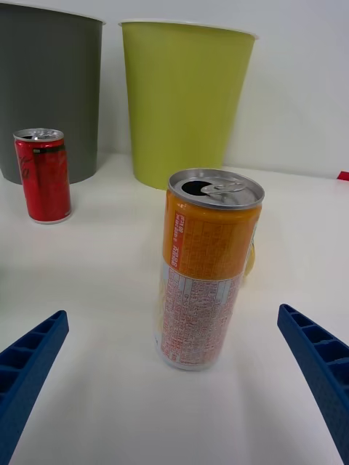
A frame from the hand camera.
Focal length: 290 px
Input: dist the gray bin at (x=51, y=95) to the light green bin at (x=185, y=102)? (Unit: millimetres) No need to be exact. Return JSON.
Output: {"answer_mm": 181}
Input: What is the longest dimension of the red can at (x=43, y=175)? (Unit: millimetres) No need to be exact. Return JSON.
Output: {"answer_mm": 111}
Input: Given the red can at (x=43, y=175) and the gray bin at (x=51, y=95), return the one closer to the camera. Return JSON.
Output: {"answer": "red can"}
